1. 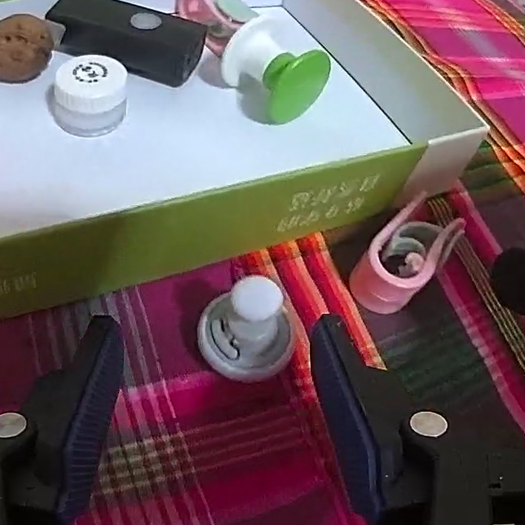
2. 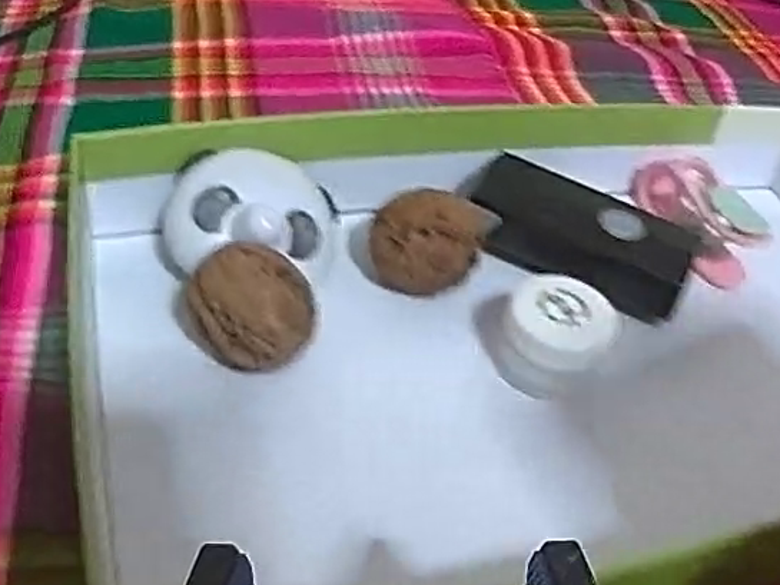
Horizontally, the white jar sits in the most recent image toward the right.
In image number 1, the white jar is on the left.
